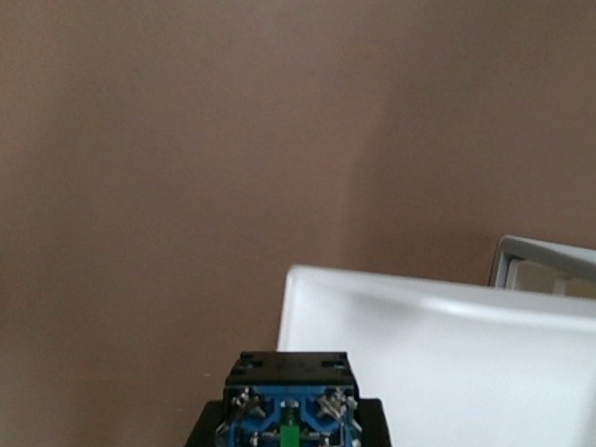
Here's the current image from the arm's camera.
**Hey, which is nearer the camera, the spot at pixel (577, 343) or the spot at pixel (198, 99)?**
spot at pixel (577, 343)

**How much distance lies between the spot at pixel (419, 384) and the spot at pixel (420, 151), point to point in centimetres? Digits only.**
19.4

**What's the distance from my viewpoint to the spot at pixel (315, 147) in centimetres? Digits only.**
39.5

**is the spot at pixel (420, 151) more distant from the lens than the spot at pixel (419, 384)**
Yes.

